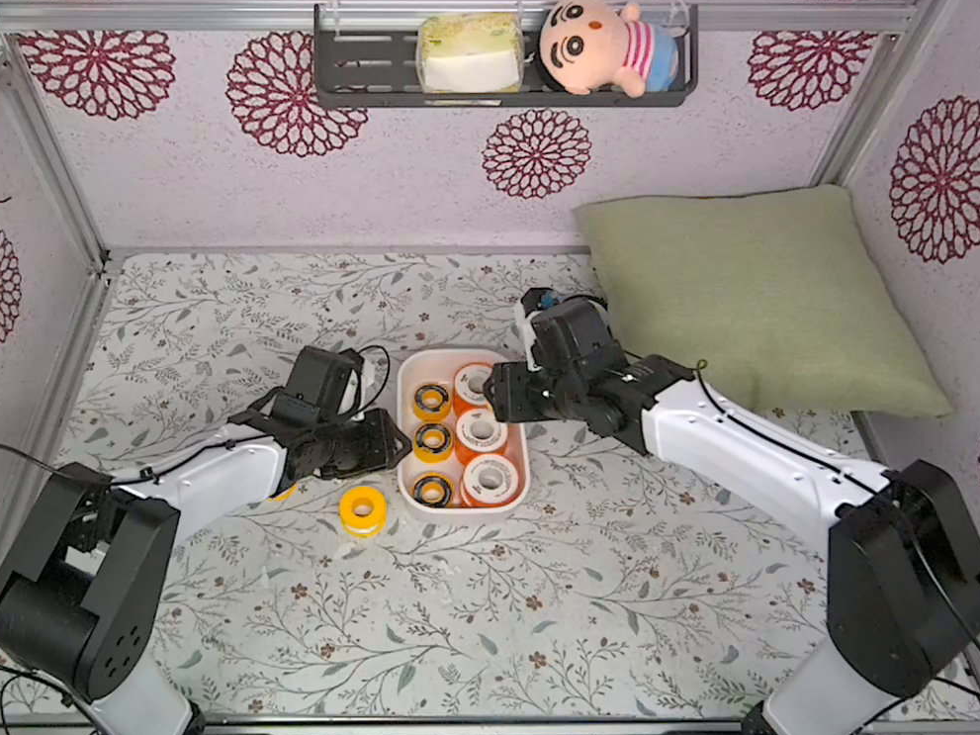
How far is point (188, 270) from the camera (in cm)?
122.3
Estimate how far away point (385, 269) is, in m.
1.224
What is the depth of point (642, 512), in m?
0.948
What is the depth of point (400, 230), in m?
1.265
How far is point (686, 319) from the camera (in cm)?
97.3
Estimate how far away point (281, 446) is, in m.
0.659
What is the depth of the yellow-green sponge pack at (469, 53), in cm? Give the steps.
Real size: about 12.9 cm
Opposite edges: (417, 53), (521, 53)
Size in the image = 521 - 417 = 104 px
Focal length: about 740 px
Distance = focal length * real size / size in the image = 740 * 12.9 / 104 = 91.8 cm
